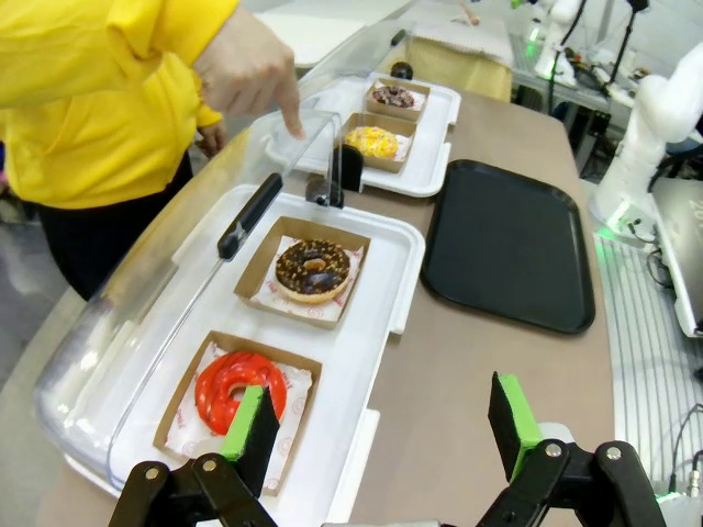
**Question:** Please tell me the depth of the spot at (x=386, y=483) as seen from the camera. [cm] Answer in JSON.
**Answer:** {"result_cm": 35.0}

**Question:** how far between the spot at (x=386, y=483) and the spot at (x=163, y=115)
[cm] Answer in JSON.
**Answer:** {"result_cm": 61.1}

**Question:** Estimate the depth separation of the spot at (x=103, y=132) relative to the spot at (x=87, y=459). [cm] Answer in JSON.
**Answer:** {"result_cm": 29.8}

